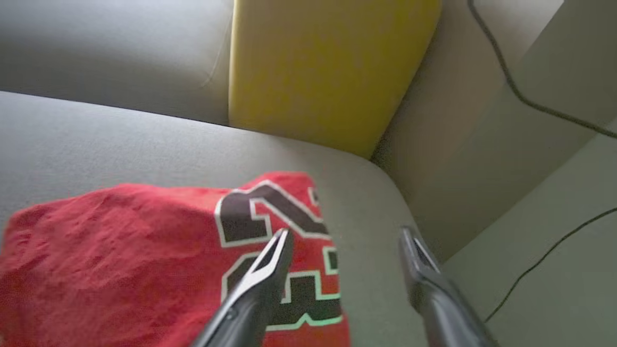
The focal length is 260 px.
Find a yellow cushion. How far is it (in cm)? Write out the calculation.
Location: (327, 53)
Edge pixels: (230, 73), (411, 79)
Size in the image = √((411 − 230)² + (79 − 73)²) = 181 px
Physical size ≈ 27.4 cm
Distance = focal length × physical size / size in the image = 260 × 27.4 / 181 = 39.4 cm
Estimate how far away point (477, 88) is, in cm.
33.3
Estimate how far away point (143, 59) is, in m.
0.461
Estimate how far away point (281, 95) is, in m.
0.401
